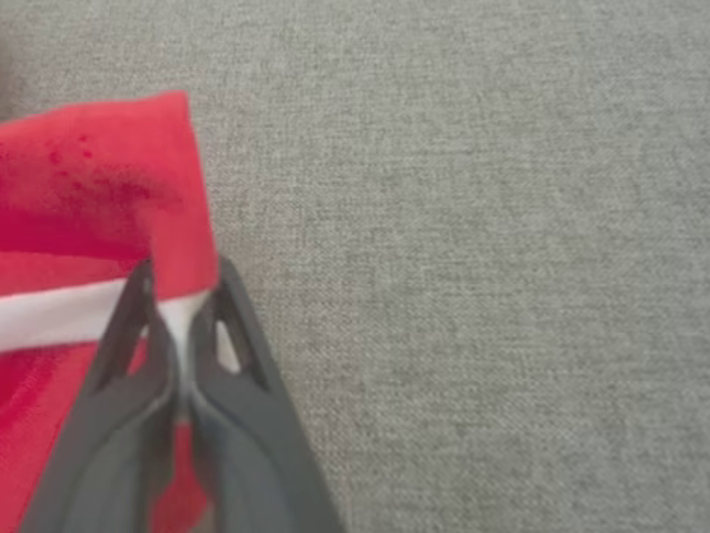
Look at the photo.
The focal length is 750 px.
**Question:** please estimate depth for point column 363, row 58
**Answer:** 19.6 cm

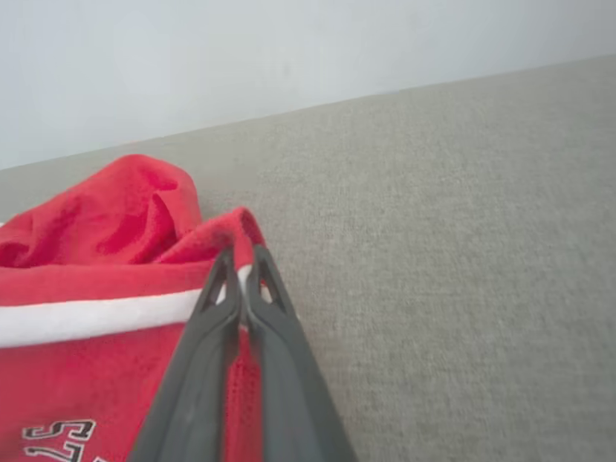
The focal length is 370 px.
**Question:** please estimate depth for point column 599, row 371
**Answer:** 13.4 cm

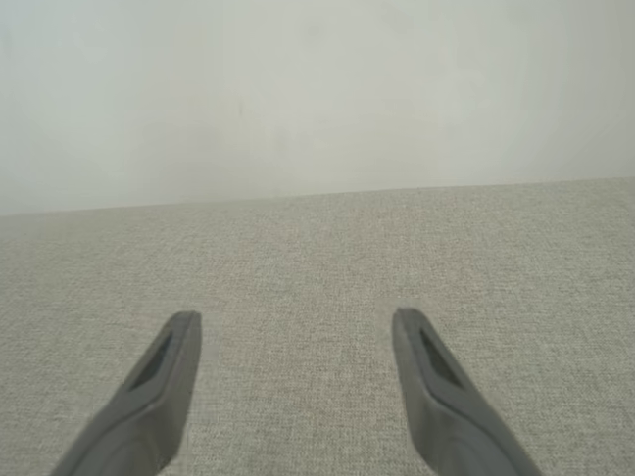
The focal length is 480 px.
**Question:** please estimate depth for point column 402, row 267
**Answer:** 25.8 cm

